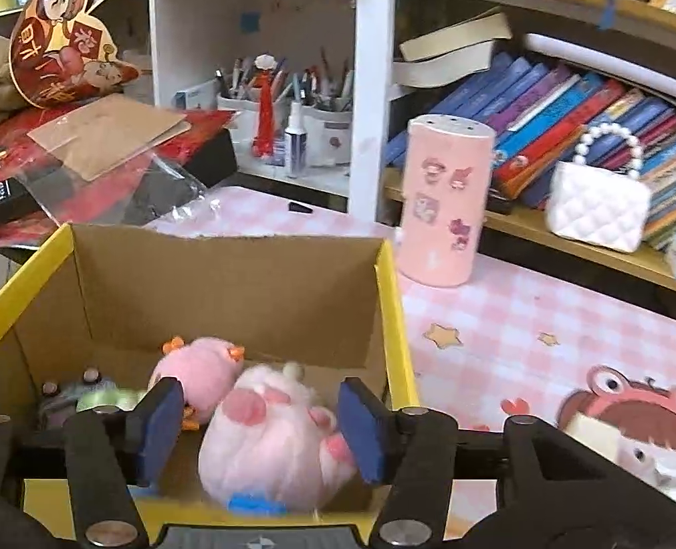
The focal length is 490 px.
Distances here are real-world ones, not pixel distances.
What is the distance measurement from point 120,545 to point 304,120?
0.755m

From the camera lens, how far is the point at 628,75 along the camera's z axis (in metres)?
0.479

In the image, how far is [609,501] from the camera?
0.061 m

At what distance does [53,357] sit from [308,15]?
0.789 metres

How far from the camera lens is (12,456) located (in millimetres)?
67

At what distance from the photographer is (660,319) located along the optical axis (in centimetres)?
49.9

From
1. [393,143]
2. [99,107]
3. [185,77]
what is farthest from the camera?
[185,77]

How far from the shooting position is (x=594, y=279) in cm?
56.8

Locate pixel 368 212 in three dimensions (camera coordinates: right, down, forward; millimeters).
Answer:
(40, -80, 642)

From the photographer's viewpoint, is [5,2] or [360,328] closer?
[360,328]

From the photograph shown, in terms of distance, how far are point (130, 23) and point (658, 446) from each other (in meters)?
1.000

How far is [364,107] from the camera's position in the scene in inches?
22.86

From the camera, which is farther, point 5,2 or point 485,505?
point 5,2

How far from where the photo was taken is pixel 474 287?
20.63 inches

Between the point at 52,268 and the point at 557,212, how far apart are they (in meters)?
0.517

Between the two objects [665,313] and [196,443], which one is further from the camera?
[665,313]

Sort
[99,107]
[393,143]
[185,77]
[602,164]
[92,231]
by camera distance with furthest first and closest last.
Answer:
[185,77], [99,107], [393,143], [602,164], [92,231]

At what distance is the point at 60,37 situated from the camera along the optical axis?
689 millimetres

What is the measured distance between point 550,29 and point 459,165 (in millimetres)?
276

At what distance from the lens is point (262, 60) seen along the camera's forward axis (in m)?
0.607

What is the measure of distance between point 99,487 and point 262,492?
0.189 m

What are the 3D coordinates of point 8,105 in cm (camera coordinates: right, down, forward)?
(-64.0, -34.0, 79.1)

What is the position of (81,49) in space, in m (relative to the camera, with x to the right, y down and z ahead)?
(-0.420, -0.386, 0.702)
